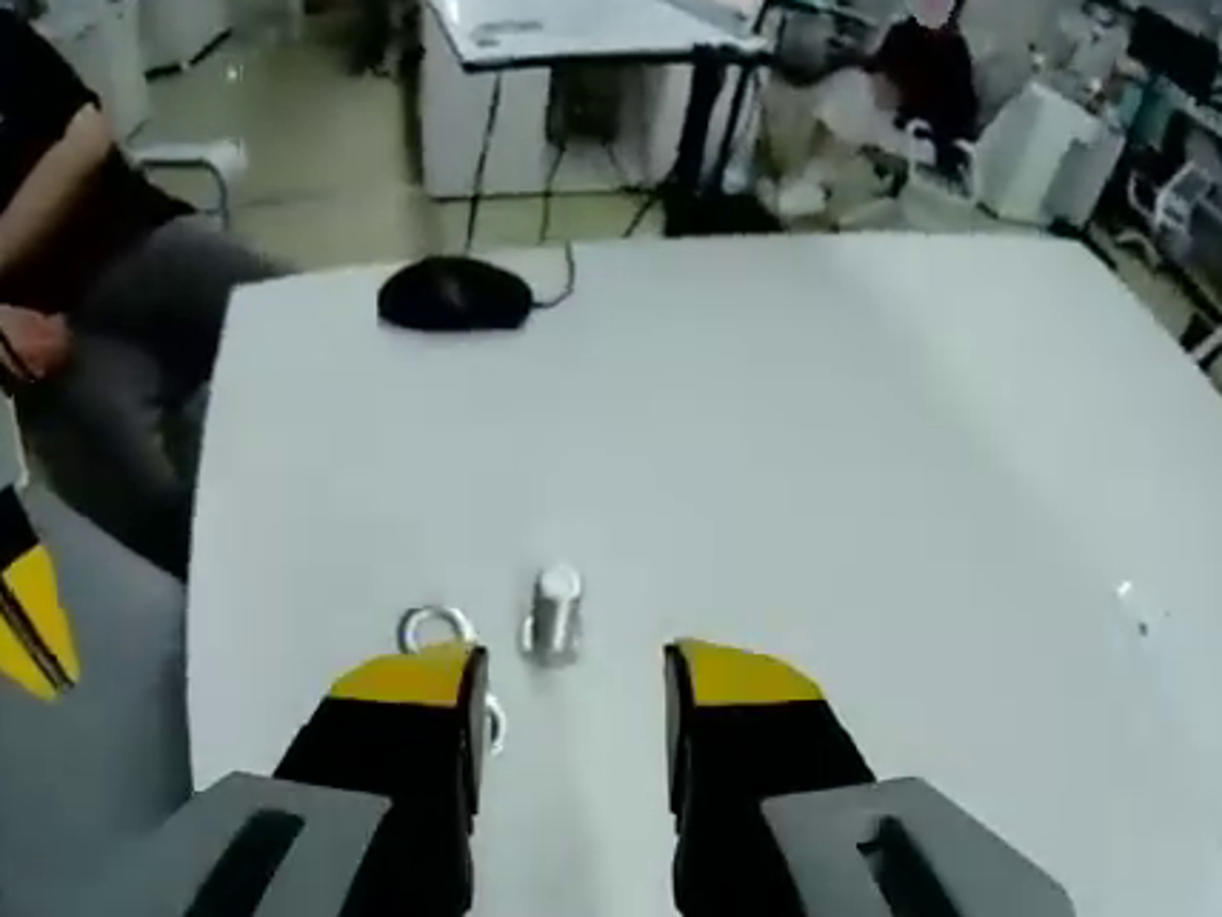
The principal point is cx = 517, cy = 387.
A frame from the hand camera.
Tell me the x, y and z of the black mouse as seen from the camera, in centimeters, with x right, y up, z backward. [-7.7, 6.5, -43.3]
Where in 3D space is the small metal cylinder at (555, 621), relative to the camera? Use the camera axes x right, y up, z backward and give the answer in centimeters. [0.3, -10.2, -24.4]
